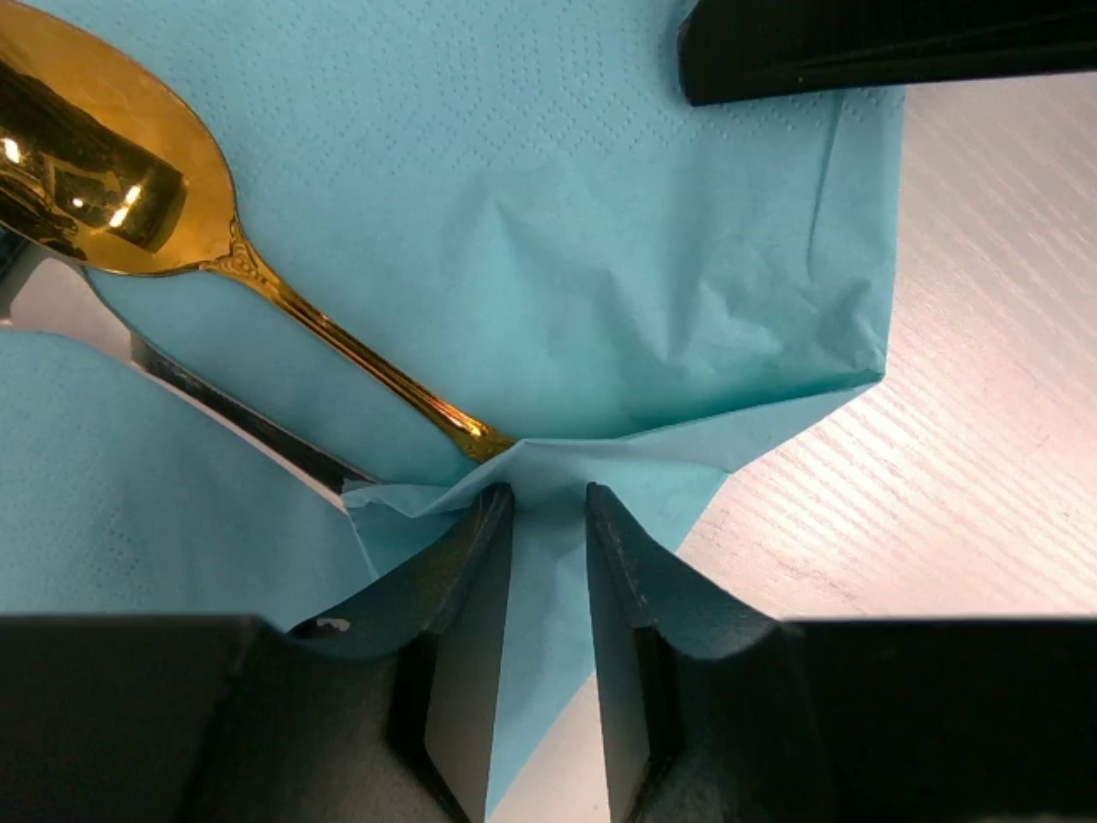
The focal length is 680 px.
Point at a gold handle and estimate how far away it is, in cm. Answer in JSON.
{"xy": [245, 266], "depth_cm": 13.4}
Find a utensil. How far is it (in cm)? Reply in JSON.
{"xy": [47, 295], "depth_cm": 13.1}
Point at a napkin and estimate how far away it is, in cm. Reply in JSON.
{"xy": [638, 278], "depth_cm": 14.5}
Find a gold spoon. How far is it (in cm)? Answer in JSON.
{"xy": [115, 180], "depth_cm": 12.6}
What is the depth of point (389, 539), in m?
0.151
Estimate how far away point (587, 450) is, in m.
0.152
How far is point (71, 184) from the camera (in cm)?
12.5
